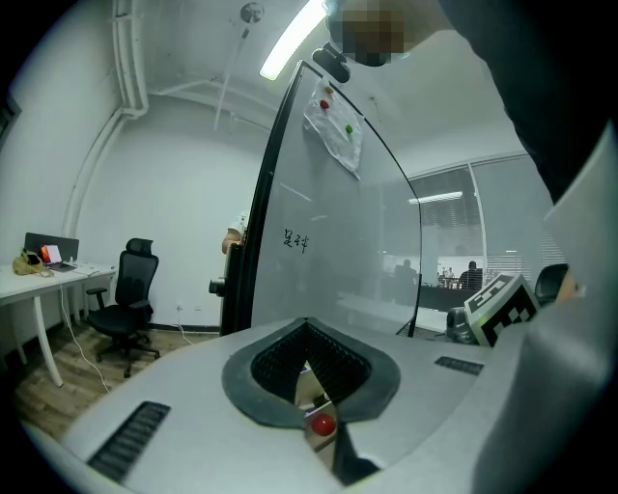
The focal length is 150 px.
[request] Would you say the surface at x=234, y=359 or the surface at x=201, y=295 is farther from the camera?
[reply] the surface at x=201, y=295
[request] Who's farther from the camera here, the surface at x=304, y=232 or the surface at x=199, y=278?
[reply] the surface at x=199, y=278
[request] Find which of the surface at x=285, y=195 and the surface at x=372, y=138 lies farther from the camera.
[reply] the surface at x=372, y=138
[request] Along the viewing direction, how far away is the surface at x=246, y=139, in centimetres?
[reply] 202.7 cm
